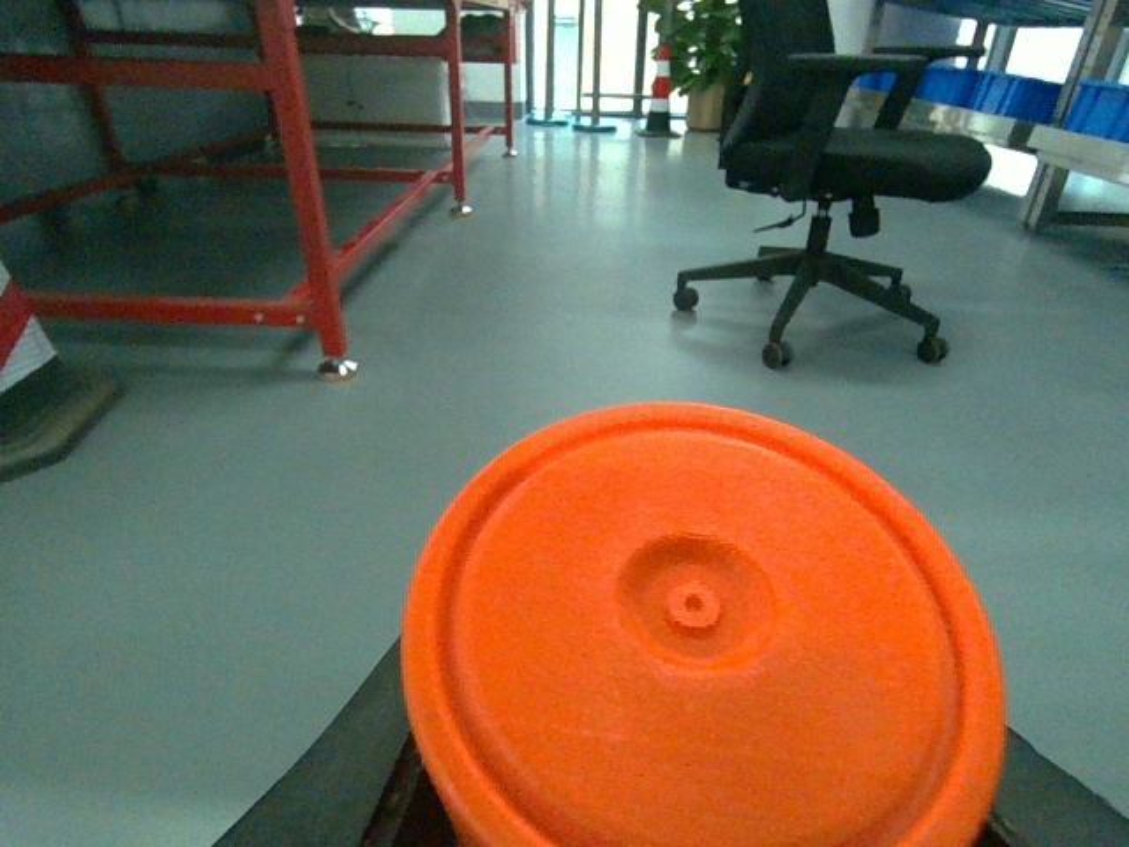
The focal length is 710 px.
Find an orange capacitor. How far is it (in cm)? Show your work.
Position in the image: (688, 630)
Edge pixels: (404, 624), (988, 624)
Size in pixels = 988 - 404 = 584 px
True size: about 5.2 cm
Depth = focal length * true size / size in pixels = 710 * 5.2 / 584 = 6.3 cm
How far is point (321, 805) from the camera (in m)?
0.06
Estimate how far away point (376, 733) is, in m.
0.07
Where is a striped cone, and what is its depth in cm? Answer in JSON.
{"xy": [48, 404], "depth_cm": 124.6}
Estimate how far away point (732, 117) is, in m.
1.66
